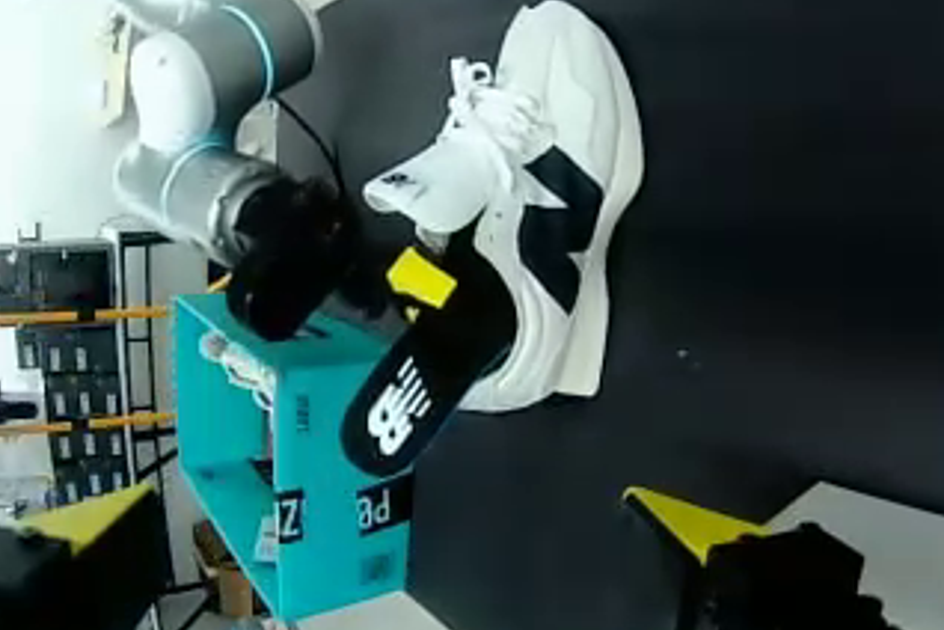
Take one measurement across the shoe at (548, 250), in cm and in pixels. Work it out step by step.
Actual size ≈ 23.5 cm
Edge pixels: (461, 62), (601, 363)
Size in the image = √((601 - 461)² + (363 - 62)²) = 332 px
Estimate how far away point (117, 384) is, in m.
2.83
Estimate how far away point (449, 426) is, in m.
0.59
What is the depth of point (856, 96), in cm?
25.8
